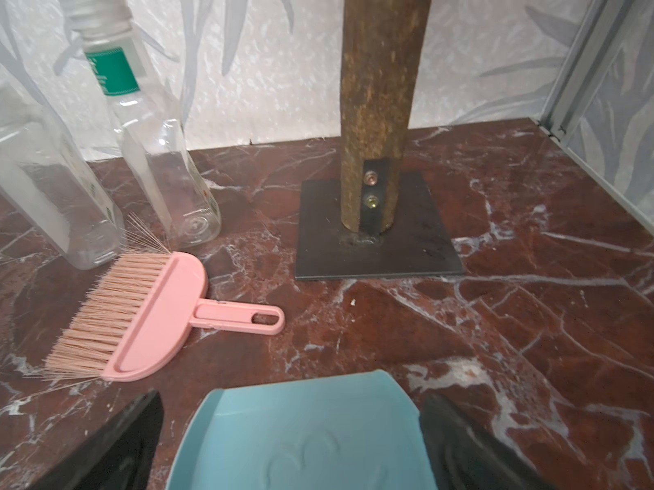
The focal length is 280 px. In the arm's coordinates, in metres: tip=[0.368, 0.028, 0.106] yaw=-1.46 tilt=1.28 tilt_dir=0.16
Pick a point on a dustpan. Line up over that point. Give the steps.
Dustpan: pixel (300, 437)
Where the gripper would land: (316, 467)
Gap right in the picture ~ -0.009 m
Gap up in the picture ~ 0.014 m
Picture right, in the arm's axes = (cos(yaw), sin(yaw)) = (cos(-1.46), sin(-1.46)) = (0.111, -0.994)
Picture up, in the arm's axes = (-sin(yaw), cos(yaw)) = (0.994, 0.111)
Move = gap right * picture right + gap up * picture up = -0.009 * (0.111, -0.994) + 0.014 * (0.994, 0.111) = (0.013, 0.010) m
Target = tip + move = (0.368, 0.028) + (0.013, 0.010) = (0.381, 0.038) m
Distance to move = sqrt(0.013**2 + 0.010**2) = 0.016 m
Lined up before moving (within 0.02 m)? 0.016 < 0.02, so yes
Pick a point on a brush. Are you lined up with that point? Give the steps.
Brush: pixel (144, 314)
Where the gripper would land: (316, 467)
Gap right in the picture ~ -0.146 m
Gap up in the picture ~ 0.106 m
Picture right, in the arm's axes = (cos(yaw), sin(yaw)) = (cos(-1.46), sin(-1.46)) = (0.111, -0.994)
Picture up, in the arm's axes = (-sin(yaw), cos(yaw)) = (0.994, 0.111)
Move = gap right * picture right + gap up * picture up = -0.146 * (0.111, -0.994) + 0.106 * (0.994, 0.111) = (0.089, 0.157) m
Target = tip + move = (0.368, 0.028) + (0.089, 0.157) = (0.457, 0.185) m
Distance to move = sqrt(0.089**2 + 0.157**2) = 0.180 m
Lined up (within 0.02 m)? 0.180 >= 0.02, so no
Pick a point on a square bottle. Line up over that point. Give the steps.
Square bottle: pixel (40, 182)
Where the gripper would land: (316, 467)
Gap right in the picture ~ -0.224 m
Gap up in the picture ~ 0.179 m
Picture right, in the arm's axes = (cos(yaw), sin(yaw)) = (cos(-1.46), sin(-1.46)) = (0.111, -0.994)
Picture up, in the arm's axes = (-sin(yaw), cos(yaw)) = (0.994, 0.111)
Move = gap right * picture right + gap up * picture up = -0.224 * (0.111, -0.994) + 0.179 * (0.994, 0.111) = (0.153, 0.243) m
Target = tip + move = (0.368, 0.028) + (0.153, 0.243) = (0.521, 0.271) m
Distance to move = sqrt(0.153**2 + 0.243**2) = 0.287 m
Lined up before moving (within 0.02 m)? 0.287 >= 0.02, so no
